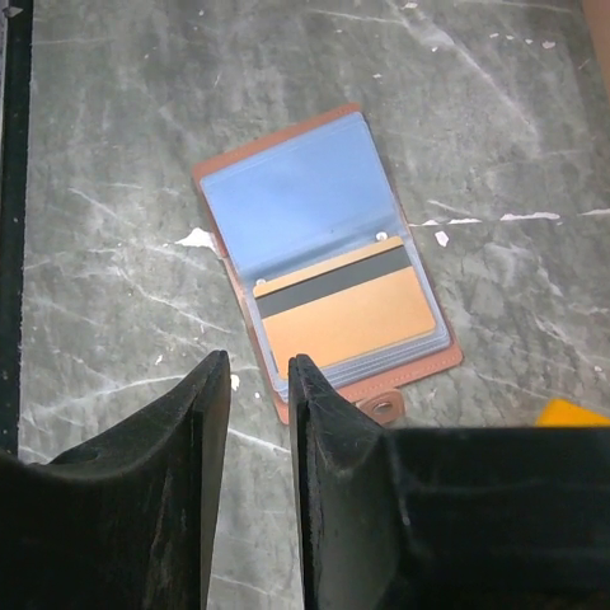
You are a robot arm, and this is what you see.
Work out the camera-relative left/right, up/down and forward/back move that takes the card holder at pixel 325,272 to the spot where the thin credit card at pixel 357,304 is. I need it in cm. 1.6 to the right, 1.7 down, 0.7 back
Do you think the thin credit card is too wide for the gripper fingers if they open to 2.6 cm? yes
